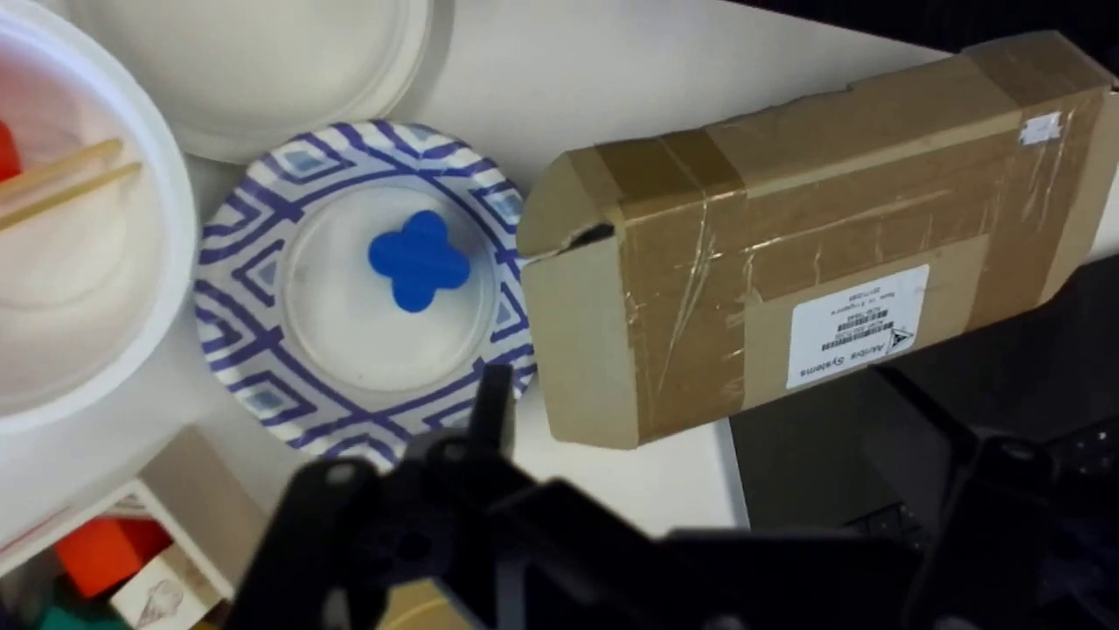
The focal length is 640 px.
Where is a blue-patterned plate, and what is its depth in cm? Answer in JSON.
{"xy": [246, 325], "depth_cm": 27.7}
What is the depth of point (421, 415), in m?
0.308
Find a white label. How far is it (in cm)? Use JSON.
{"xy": [861, 326], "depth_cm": 31.9}
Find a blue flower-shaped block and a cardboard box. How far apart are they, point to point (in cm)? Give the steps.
Blue flower-shaped block: at (419, 262), depth ≈ 27.8 cm
Cardboard box: at (813, 245), depth ≈ 28.2 cm
Gap in the image plane ≈ 17.2 cm
Depth gap = 28.2 - 27.8 = 0.4 cm
Total distance = sqrt(gap in the image plane^2 + depth gap^2) = sqrt(17.2^2 + 0.4^2) = 17.2 cm
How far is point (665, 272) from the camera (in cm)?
26.1
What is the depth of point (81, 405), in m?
0.232
